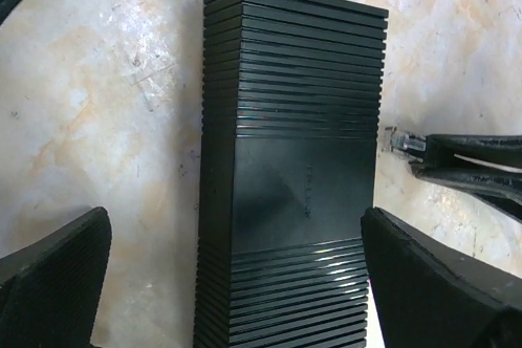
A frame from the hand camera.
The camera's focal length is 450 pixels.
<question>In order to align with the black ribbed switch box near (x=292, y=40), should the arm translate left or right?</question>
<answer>right</answer>
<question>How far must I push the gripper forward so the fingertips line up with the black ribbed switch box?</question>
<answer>4.8 cm</answer>
